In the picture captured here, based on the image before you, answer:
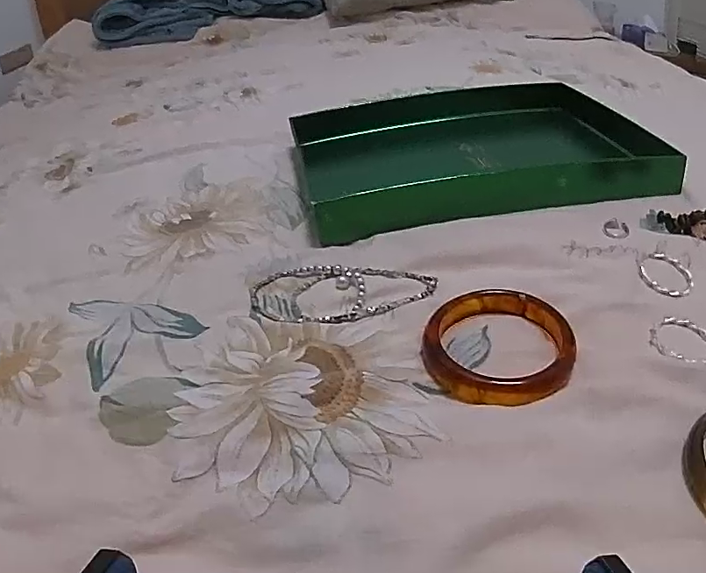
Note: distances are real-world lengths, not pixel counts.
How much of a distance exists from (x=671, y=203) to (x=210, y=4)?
1423mm

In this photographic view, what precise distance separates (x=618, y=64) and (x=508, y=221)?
0.711 meters

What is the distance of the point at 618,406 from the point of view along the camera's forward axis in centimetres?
22.0

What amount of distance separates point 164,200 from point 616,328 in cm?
38.2

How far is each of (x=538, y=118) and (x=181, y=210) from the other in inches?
14.56

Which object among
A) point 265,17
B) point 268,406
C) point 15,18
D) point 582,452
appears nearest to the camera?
point 582,452

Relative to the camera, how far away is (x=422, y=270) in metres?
0.323

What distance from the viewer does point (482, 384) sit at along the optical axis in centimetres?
23.2

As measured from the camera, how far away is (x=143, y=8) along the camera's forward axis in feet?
4.508

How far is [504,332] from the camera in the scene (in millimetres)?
266

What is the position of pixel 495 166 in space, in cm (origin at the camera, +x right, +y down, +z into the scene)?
(11.8, -10.4, 43.9)

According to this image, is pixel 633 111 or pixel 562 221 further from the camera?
pixel 633 111

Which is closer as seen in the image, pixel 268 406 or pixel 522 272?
pixel 268 406

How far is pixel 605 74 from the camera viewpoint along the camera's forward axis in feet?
2.489

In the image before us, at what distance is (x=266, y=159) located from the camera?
1.678 ft

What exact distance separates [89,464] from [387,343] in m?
0.158

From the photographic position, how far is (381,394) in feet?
0.784

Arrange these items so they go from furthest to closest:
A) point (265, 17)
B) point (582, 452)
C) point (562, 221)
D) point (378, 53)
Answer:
1. point (265, 17)
2. point (378, 53)
3. point (562, 221)
4. point (582, 452)

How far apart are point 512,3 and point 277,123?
1.019m

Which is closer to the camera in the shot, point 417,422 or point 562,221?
point 417,422

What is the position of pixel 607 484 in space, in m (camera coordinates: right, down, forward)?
(0.102, 0.075, 0.188)

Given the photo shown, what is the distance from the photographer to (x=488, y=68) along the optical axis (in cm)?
76.7

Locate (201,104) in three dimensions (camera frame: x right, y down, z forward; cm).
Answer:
(-22.3, -28.1, 76.2)
